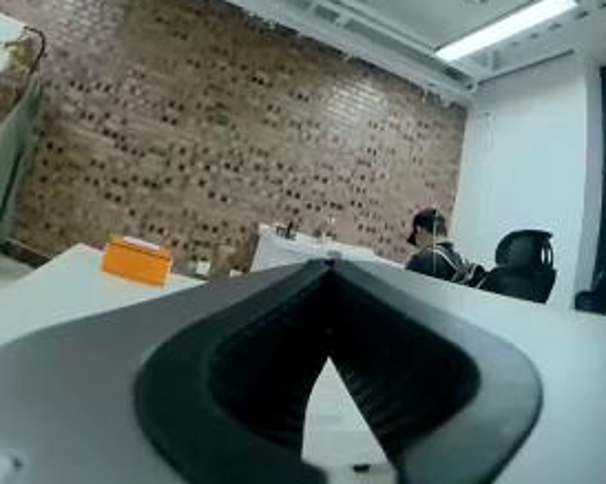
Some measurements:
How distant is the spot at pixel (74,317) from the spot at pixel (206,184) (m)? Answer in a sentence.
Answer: As the crow flies, the spot at pixel (206,184) to the spot at pixel (74,317) is 2.02 m.
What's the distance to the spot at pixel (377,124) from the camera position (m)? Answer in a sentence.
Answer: Relative to the camera, the spot at pixel (377,124) sits at a depth of 2.77 m.
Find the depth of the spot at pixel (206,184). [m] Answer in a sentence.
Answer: Relative to the camera, the spot at pixel (206,184) sits at a depth of 2.43 m.
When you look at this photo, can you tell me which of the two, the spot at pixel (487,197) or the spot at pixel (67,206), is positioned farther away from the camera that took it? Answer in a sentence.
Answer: Out of the spot at pixel (487,197) and the spot at pixel (67,206), the one further from the camera is the spot at pixel (487,197).
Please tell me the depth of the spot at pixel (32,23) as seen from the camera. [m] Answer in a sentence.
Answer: By my estimate, the spot at pixel (32,23) is 1.76 m from the camera.
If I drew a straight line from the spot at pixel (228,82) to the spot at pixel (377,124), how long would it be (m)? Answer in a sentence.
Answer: A string stretched from the spot at pixel (228,82) to the spot at pixel (377,124) would measure 1.35 m.
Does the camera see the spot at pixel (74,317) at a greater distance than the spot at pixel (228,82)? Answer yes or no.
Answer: No
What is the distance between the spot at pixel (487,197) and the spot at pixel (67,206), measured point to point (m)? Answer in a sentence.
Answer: The actual distance between the spot at pixel (487,197) and the spot at pixel (67,206) is close to 3.37 m.
